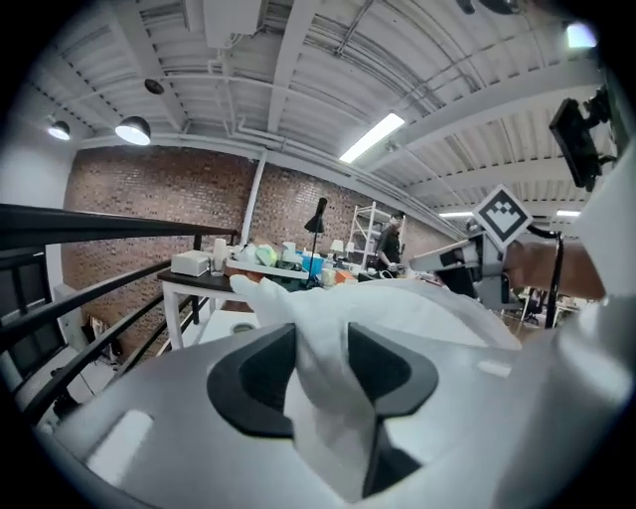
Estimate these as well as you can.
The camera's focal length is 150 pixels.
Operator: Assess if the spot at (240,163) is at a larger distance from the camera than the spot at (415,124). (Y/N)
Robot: Y
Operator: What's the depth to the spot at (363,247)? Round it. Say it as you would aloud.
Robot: three hundred forty centimetres
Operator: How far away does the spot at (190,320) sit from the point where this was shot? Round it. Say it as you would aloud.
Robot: ninety-four centimetres
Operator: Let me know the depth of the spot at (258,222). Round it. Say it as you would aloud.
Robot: two hundred sixty centimetres
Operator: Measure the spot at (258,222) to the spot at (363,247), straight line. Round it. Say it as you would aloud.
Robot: two hundred twenty-nine centimetres
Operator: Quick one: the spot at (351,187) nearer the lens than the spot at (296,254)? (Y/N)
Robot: N
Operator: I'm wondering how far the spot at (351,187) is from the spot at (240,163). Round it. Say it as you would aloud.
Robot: two hundred thirty-three centimetres
